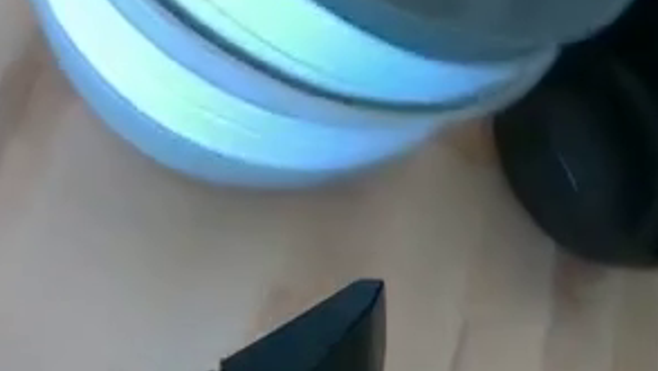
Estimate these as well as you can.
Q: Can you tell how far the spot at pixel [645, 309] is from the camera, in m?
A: 0.376 m.
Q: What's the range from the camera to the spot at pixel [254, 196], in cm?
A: 30.7 cm.
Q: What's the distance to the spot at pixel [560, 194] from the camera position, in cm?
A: 31.9 cm.
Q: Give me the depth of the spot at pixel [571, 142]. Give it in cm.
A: 38.8 cm.
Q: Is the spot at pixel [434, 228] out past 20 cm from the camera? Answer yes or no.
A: Yes.
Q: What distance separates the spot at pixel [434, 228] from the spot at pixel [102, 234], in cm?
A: 13.9 cm.
